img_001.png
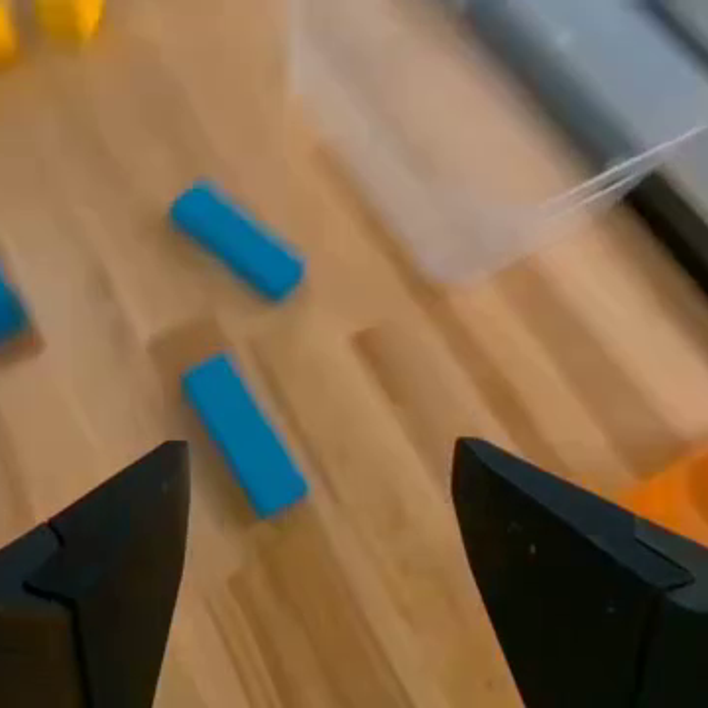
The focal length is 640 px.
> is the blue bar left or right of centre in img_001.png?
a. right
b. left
b
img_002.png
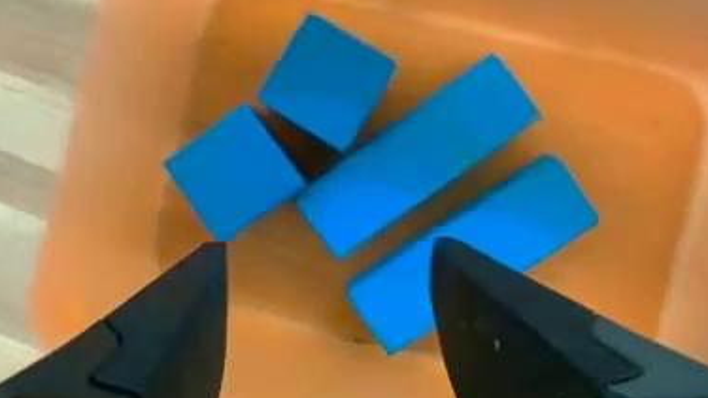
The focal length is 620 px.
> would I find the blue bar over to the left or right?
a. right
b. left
a
